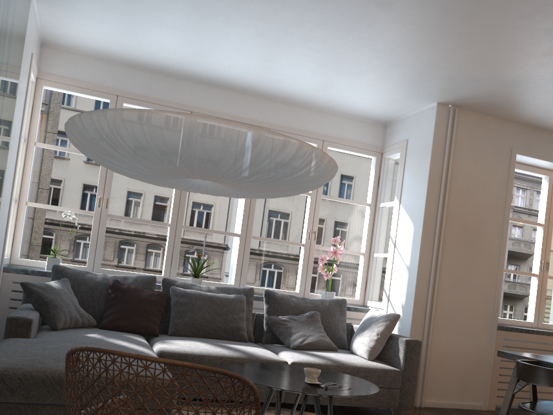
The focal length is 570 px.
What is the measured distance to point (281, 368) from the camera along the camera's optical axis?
3289mm

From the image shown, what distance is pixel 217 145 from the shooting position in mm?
2551

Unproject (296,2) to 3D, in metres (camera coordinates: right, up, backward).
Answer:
(0.13, 1.33, -3.84)

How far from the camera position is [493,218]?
5466 mm

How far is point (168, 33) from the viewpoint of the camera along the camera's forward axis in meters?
4.63

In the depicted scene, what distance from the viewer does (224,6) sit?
404cm

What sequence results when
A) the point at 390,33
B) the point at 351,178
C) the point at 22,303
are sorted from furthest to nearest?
1. the point at 351,178
2. the point at 22,303
3. the point at 390,33

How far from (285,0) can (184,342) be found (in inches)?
97.5

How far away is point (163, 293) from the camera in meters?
4.66

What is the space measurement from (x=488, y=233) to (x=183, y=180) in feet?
11.1

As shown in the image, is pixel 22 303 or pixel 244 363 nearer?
pixel 244 363

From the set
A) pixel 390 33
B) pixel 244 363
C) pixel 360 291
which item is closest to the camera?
pixel 244 363

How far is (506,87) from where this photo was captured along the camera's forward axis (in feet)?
15.7

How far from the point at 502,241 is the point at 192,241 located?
54.5 meters

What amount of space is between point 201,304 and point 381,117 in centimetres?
279

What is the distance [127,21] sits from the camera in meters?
4.50

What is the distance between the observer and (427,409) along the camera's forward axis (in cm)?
497

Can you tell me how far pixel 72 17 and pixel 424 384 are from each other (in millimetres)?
4260

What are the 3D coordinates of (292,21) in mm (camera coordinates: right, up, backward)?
(116, 1292, -4121)

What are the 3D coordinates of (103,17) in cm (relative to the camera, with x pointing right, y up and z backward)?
(-131, 143, -448)

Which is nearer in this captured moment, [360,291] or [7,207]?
[7,207]

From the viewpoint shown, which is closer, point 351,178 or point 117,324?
point 117,324

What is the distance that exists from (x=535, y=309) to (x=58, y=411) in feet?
16.0
